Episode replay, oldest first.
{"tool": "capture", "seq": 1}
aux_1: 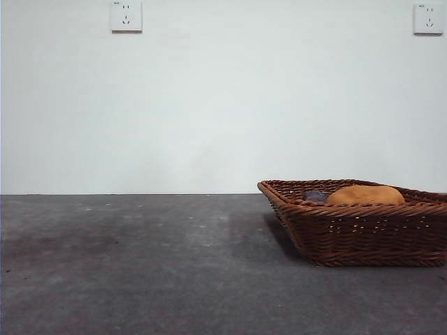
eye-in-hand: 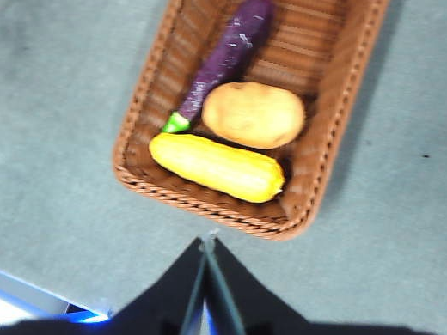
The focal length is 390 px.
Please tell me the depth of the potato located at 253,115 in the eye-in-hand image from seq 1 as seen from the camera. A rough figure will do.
34 centimeters

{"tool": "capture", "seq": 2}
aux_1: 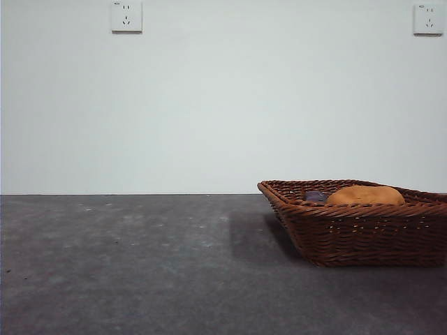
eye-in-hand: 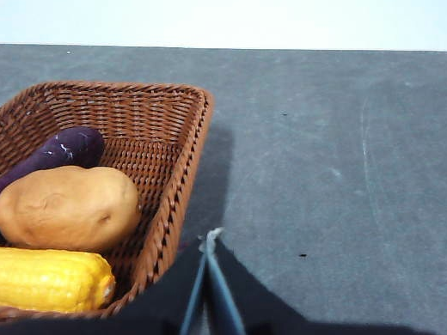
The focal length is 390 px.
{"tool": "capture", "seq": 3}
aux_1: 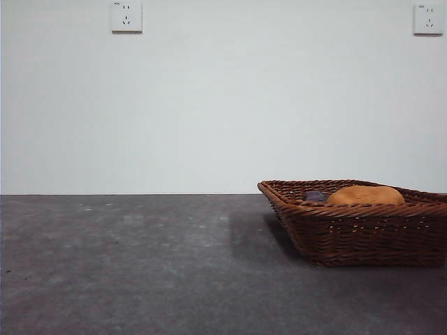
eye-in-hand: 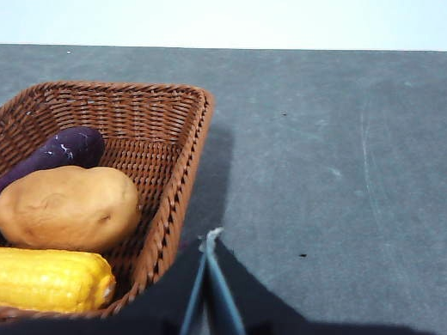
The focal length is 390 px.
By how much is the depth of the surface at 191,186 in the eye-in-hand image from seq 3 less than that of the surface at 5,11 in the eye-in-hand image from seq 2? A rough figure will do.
42 centimeters

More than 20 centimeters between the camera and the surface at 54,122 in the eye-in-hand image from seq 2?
yes

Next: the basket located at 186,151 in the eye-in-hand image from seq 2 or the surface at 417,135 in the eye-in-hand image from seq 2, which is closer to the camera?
the basket located at 186,151 in the eye-in-hand image from seq 2

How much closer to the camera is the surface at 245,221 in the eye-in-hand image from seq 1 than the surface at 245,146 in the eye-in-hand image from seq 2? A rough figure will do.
10 centimeters

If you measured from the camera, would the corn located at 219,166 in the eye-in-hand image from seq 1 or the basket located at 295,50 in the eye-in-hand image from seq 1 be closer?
the corn

